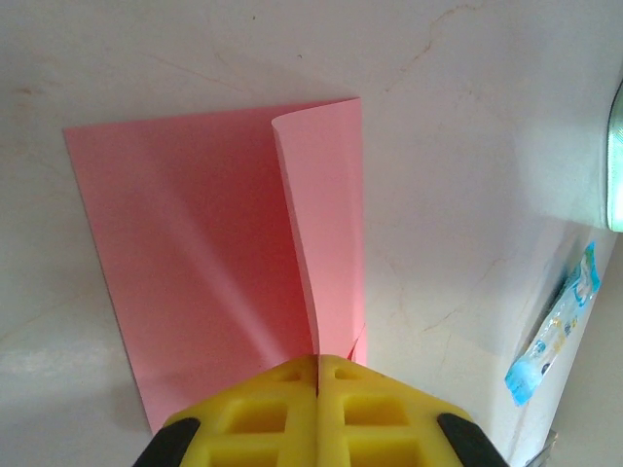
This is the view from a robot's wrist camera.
1. Say whether the pink-red paper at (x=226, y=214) is less than 20 mm from the pincer tips. Answer yes or no.
No.
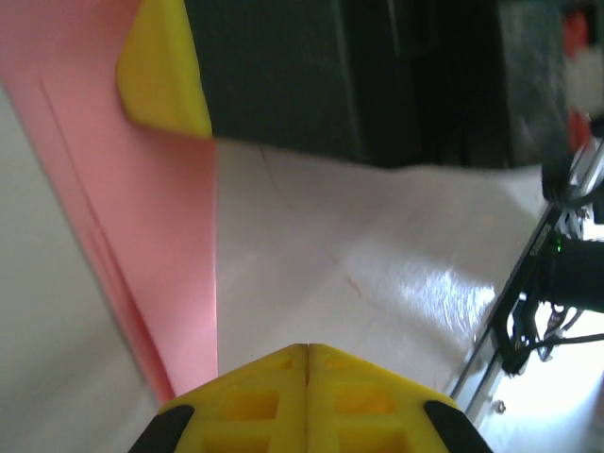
2. Say whether the pink sheet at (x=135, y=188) is less than 30 mm from the pincer tips. Answer yes or no.
No.
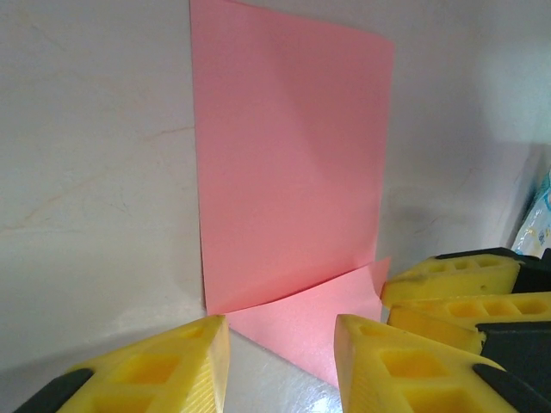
3. Say whether the paper at (x=291, y=90) is less than 40 mm from the pincer tips. Answer yes or no.
No.
